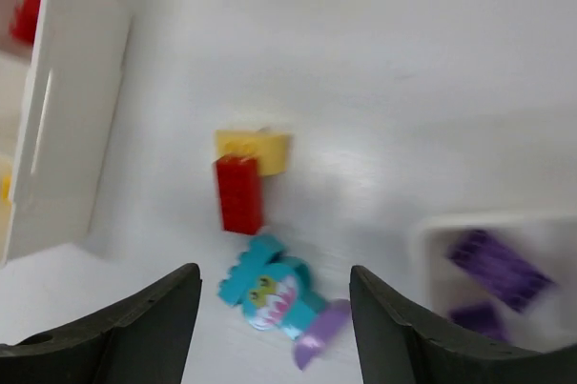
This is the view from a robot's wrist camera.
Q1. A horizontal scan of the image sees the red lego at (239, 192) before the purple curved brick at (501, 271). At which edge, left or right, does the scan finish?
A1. right

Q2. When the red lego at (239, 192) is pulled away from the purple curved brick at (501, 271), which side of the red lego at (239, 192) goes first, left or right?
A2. left

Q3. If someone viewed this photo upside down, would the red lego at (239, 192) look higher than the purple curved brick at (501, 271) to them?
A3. no

